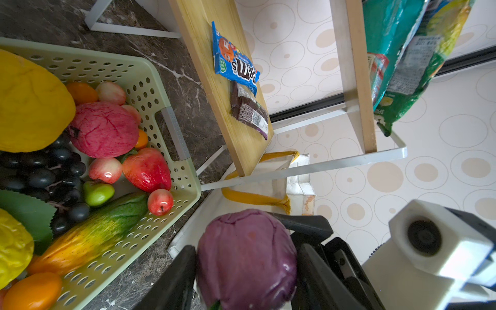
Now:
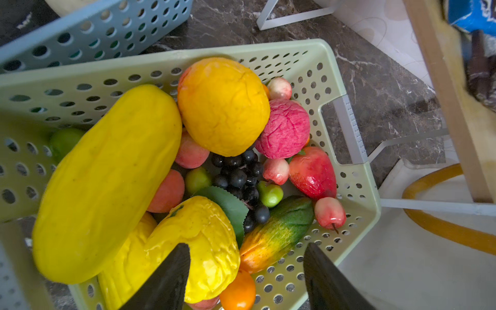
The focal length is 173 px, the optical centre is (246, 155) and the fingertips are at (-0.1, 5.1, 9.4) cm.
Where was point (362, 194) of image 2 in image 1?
[189, 183]
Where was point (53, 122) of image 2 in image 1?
out of view
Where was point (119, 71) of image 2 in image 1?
out of view
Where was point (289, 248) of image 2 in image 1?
[116, 239]
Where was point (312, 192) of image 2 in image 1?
[145, 186]
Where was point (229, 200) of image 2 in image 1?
[23, 202]
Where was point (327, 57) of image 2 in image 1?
[152, 74]
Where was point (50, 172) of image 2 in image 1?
out of view
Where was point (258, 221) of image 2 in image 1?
[74, 219]
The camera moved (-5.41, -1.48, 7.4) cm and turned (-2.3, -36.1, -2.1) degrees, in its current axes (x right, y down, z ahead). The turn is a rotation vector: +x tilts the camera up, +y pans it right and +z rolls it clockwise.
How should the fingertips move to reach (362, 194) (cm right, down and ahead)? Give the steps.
In image 1: (189, 183)
Lens distortion: small
Without the rotation = (189, 183) rotated by (2.3, 36.1, 2.1) degrees = (301, 176)
Parallax in x = 301 − 362 = -61 px
Pixels from centre = 301 − 246 = 55 px
Depth = (focal length × move right − pixels from centre × move ahead) ÷ parallax = (173 × (-5.41) − 55 × 7.4) ÷ (-61) = (-935.93 − 407) ÷ (-61) = -1342.93 ÷ (-61) = 22.0 cm
Right of the camera ≈ 14.8 cm
Down from the camera ≈ 4.7 cm
From the fingertips = (right, down, depth) − fingertips = (14.8, 4.7, 22.0) − (-0.1, 5.1, 9.4) = (14.9, -0.4, 12.6) cm
Would the fingertips close on that exact spot? no
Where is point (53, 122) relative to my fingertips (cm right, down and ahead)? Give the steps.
In image 1: out of view, so can't triangulate
Estimated depth ≈ 12.9 cm
Right of the camera ≈ -14.4 cm
Down from the camera ≈ -2.3 cm
From the fingertips = (right, down, depth) − fingertips = (-14.4, -2.3, 12.9) − (-0.1, 5.1, 9.4) = (-14.3, -7.4, 3.5) cm
Would the fingertips close on that exact spot? no
